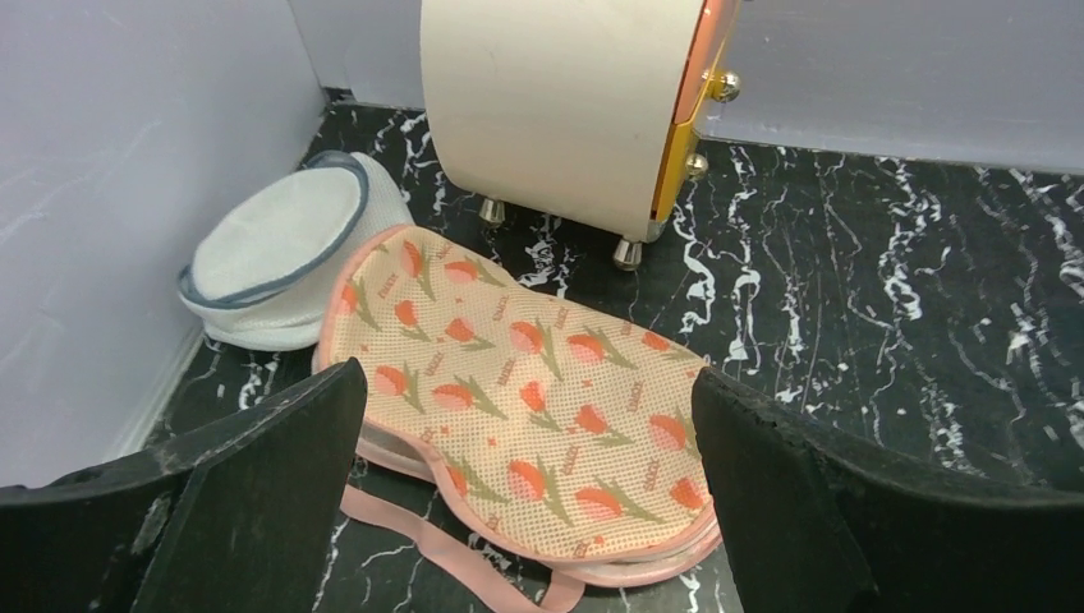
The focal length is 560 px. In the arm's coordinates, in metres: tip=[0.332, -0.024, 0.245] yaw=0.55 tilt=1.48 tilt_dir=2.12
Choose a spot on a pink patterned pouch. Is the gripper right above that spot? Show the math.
Pink patterned pouch: pixel (528, 408)
Where the gripper would land: (521, 545)
Error right in the picture ≈ 0.003 m
Error up in the picture ≈ 0.089 m
Picture right, in the arm's axes = (cos(yaw), sin(yaw)) = (cos(0.55), sin(0.55)) = (0.853, 0.523)
Picture up, in the arm's axes = (-sin(yaw), cos(yaw)) = (-0.523, 0.853)
Move = error right * picture right + error up * picture up = 0.003 * (0.853, 0.523) + 0.089 * (-0.523, 0.853) = (-0.044, 0.077) m
New position = tip + move = (0.332, -0.024) + (-0.044, 0.077) = (0.288, 0.053) m
Distance to move = sqrt((-0.044)^2 + 0.077^2) = 0.089 m
Lined up (within 0.02 m)? 0.089 >= 0.02, so no
